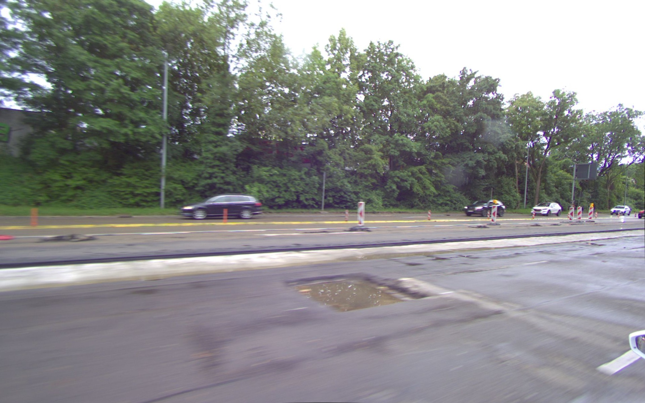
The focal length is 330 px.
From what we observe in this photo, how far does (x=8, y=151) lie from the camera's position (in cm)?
2482

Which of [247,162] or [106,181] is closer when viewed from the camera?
[106,181]

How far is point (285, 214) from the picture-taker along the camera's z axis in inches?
942

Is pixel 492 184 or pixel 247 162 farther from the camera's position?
pixel 492 184

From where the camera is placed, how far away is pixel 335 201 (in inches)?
1200

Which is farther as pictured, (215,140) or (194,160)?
(194,160)

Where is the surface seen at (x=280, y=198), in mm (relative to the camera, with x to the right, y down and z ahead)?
(-3445, -420, 25352)

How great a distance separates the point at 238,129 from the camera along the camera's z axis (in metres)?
24.3

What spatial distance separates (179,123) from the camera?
27627 millimetres

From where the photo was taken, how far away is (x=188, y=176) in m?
22.6

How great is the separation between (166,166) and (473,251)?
19.0 meters

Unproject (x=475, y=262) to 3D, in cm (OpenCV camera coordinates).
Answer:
(384, 143, 841)

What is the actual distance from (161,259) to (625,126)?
231 ft

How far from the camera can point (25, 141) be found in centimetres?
2022

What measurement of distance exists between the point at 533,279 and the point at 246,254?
6435 millimetres

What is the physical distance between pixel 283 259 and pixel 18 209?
1756 cm

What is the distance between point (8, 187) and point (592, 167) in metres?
78.7

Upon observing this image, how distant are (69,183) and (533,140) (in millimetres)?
60946

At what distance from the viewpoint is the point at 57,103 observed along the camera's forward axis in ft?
66.4

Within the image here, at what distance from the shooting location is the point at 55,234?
9.43 m

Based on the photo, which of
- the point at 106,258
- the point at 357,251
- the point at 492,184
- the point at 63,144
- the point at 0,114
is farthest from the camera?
the point at 492,184

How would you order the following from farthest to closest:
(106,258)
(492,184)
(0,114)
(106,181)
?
(492,184), (0,114), (106,181), (106,258)

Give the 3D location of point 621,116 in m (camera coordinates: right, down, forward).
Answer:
(48.35, -13.64, 53.87)
